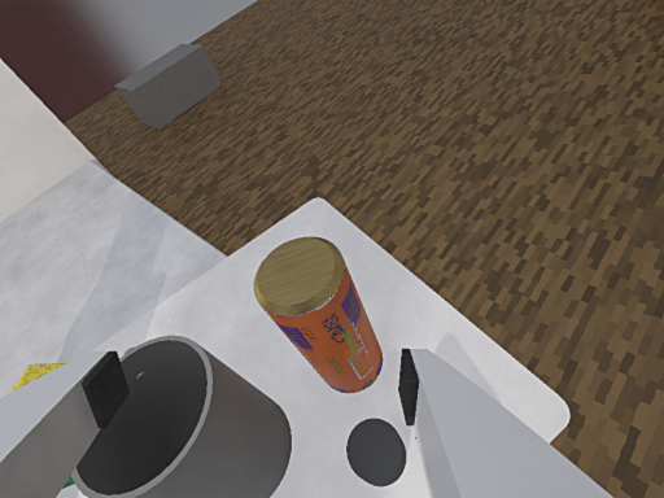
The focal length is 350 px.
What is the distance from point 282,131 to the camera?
228.3cm

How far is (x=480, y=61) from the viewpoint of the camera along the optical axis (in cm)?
214.7

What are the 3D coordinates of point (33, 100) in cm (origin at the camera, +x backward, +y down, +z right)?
(-60.8, -25.8, -51.9)

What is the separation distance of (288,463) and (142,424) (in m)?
0.105

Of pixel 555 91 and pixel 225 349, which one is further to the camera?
pixel 555 91

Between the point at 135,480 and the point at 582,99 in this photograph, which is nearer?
the point at 135,480

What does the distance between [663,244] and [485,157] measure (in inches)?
28.62

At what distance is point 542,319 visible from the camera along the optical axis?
1097 millimetres

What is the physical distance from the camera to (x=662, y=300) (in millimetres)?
1038

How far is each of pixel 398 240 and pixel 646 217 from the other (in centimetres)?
85.1

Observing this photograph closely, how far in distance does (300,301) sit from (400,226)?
1363 millimetres

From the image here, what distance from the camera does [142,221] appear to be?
0.511 meters

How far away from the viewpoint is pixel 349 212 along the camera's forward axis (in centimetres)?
163.9

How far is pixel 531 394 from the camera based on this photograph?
0.240 m

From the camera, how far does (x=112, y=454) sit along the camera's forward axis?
202mm

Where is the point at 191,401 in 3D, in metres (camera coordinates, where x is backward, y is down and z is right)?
(-0.264, 0.115, -0.106)

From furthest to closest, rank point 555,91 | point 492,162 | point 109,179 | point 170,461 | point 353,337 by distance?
point 555,91, point 492,162, point 109,179, point 170,461, point 353,337
